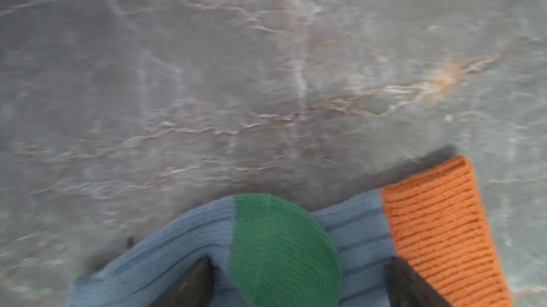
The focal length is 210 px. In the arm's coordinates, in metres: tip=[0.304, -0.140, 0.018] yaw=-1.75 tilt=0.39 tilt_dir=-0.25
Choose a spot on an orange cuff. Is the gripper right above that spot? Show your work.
Orange cuff: pixel (433, 207)
Spot straight below the gripper: (294, 261)
Error right in the image ≈ 0.059 m
Error up in the image ≈ 0.027 m
Image right, in the arm's axes = (cos(yaw), sin(yaw)) = (cos(-1.75), sin(-1.75)) = (-0.178, -0.984)
Image up, in the arm's axes = (-sin(yaw), cos(yaw)) = (0.984, -0.178)
Move = error right × image right + error up × image up = 0.059 × (-0.178, -0.984) + 0.027 × (0.984, -0.178) = (0.016, -0.063) m
New position = tip + move = (0.304, -0.140) + (0.016, -0.063) = (0.320, -0.203) m
Length of the move = √(0.016² + (-0.063)²) = 0.065 m
Lined up (within 0.02 m)? 0.065 ≥ 0.02, so no
